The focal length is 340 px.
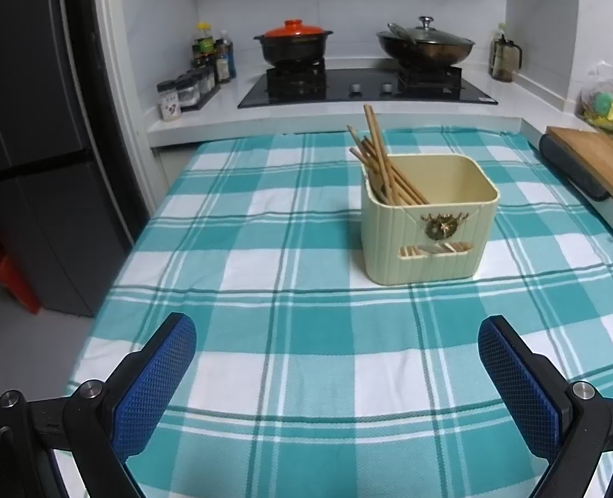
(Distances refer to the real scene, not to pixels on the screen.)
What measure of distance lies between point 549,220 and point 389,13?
1.029 m

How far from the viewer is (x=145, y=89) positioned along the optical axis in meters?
0.781

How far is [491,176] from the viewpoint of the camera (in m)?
0.609

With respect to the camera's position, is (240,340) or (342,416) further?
(240,340)

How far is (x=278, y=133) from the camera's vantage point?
810mm

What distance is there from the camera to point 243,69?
4.021ft

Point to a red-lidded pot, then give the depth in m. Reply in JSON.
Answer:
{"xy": [293, 41], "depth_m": 0.855}

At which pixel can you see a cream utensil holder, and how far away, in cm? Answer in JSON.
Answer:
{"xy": [429, 225], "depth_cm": 36.1}

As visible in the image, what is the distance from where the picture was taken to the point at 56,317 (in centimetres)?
137.1

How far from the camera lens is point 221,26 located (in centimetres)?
109.7

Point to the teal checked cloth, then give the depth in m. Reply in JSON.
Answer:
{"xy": [283, 323], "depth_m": 0.400}

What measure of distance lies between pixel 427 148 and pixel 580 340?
54.0 cm

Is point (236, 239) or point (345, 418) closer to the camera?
point (345, 418)

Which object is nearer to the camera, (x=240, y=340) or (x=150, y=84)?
(x=240, y=340)

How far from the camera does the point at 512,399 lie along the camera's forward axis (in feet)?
0.252

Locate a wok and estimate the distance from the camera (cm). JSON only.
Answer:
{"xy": [426, 44], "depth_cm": 77.9}

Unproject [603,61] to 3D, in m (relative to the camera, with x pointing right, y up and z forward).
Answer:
(0.912, 0.564, 0.615)

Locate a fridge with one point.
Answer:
(26, 104)

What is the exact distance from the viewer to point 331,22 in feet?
3.558

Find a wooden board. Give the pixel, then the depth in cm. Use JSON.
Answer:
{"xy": [607, 162], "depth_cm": 48.3}

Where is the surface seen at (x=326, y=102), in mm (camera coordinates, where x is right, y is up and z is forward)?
(49, 390, 844)

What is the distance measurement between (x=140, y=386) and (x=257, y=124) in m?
0.800

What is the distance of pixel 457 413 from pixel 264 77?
46.93 inches
